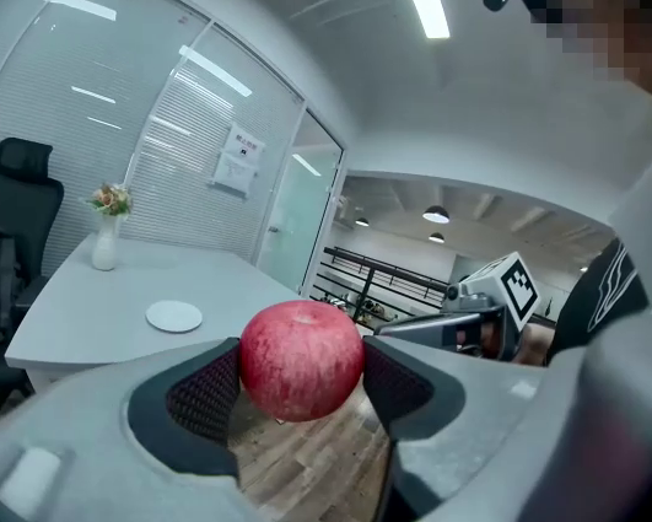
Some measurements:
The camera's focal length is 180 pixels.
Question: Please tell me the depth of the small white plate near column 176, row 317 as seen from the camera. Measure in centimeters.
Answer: The small white plate near column 176, row 317 sits about 40.3cm away.

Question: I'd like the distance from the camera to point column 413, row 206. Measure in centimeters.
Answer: It's roughly 566.4cm from the lens.

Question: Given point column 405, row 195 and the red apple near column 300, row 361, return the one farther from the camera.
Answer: Point column 405, row 195 is further away.

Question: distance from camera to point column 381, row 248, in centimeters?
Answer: The camera is 629.0cm from point column 381, row 248.

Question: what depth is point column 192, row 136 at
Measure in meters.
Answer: 0.891m or so.

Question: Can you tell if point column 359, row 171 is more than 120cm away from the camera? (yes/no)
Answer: Yes.

